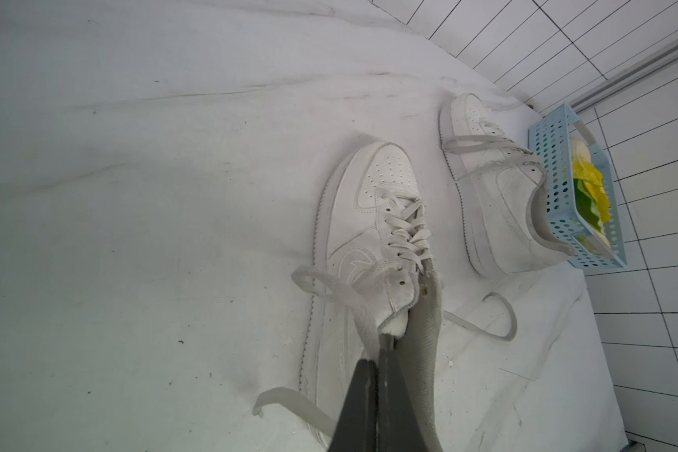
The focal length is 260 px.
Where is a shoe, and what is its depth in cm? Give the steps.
Position in the image: (501, 175)
Opposite edges: (466, 94), (527, 271)
Span in pixels = sqrt((527 - 466)**2 + (271 - 94)**2) = 187 px
True span ~ 25.4 cm
Distance = focal length * true span / span in pixels = 260 * 25.4 / 187 = 35.3 cm
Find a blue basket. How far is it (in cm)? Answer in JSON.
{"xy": [571, 229], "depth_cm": 44.8}
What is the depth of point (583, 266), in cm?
53.5
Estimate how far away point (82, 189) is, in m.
0.18
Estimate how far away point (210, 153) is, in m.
0.23
